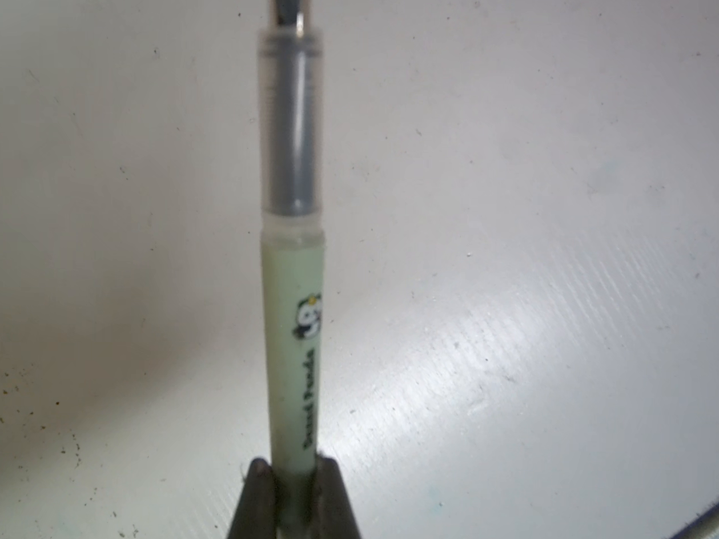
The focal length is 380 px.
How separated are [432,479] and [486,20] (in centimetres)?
20.5

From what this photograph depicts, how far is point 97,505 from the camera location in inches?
6.27

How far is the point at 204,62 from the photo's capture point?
0.167 m

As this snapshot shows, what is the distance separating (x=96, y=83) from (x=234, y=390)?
0.489 ft

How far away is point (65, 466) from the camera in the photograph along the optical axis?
0.513 ft

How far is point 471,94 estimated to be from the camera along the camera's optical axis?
0.192 m

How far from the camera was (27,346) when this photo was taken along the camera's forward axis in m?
0.152

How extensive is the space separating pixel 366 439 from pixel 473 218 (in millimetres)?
110

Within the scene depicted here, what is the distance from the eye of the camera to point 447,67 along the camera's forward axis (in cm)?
18.9

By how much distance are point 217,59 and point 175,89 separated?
0.024m

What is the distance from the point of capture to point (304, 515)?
8.7 cm

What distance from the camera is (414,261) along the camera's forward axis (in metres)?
0.187

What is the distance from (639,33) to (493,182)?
0.323 feet

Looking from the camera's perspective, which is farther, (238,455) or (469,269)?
(469,269)

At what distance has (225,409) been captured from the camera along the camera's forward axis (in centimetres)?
17.0

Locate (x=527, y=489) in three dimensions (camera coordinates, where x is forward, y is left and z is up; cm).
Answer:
(19.8, -7.7, -9.7)

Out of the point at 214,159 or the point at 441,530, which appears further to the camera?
the point at 441,530

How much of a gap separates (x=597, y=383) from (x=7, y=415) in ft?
0.910

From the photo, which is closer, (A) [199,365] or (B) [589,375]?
(A) [199,365]

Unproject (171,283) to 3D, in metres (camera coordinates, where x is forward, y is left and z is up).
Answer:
(0.165, 0.088, -0.006)

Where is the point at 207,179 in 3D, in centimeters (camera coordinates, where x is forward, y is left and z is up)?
(16.8, 7.1, 4.0)
